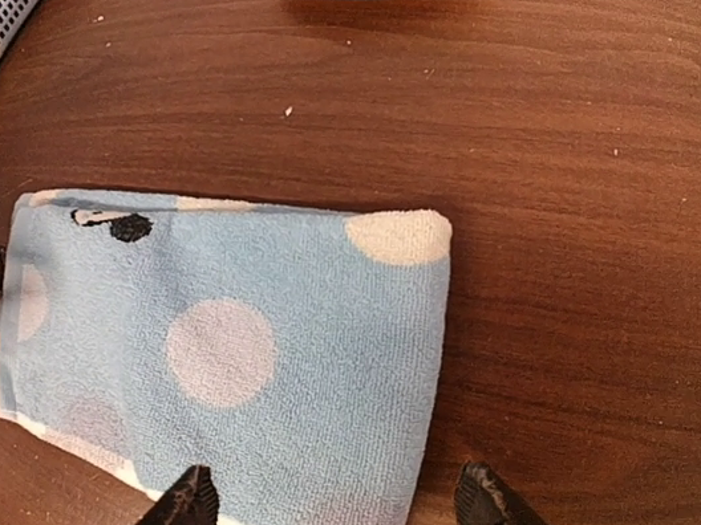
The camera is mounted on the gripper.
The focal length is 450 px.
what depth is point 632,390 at 14.2 centimetres.
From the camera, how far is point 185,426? 15.9 centimetres.
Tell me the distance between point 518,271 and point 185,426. 14.3 centimetres.
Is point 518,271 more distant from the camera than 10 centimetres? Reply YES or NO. YES.
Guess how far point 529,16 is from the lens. 20.6 centimetres.
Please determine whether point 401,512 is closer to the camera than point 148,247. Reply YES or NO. YES.
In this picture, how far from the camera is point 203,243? 18.8 centimetres.
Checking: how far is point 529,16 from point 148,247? 22.6 centimetres.
